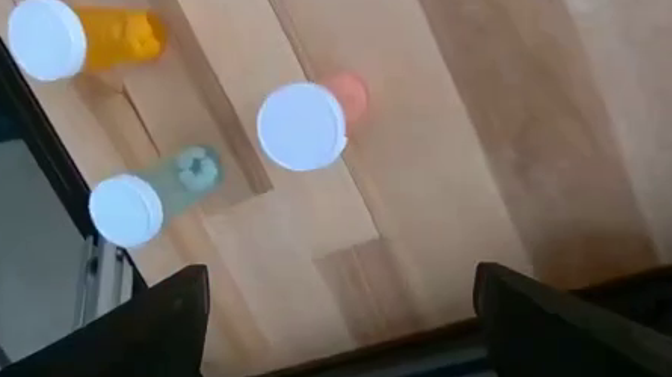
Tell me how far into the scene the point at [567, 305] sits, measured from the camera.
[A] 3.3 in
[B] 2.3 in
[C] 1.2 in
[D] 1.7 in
[A]
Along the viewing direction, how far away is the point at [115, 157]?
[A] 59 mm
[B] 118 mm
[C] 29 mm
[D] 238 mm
[D]
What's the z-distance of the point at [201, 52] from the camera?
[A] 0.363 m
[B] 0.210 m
[B]
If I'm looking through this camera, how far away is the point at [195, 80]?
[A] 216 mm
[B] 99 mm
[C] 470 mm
[A]
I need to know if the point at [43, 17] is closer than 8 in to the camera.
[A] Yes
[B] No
[A]
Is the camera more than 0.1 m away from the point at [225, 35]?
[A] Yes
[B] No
[A]
